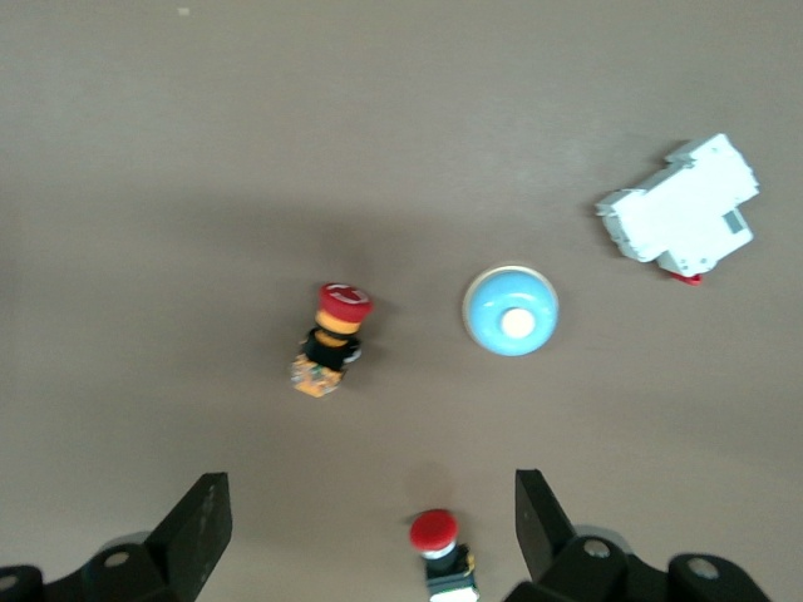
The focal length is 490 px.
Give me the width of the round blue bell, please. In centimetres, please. Probably around 6.2 cm.
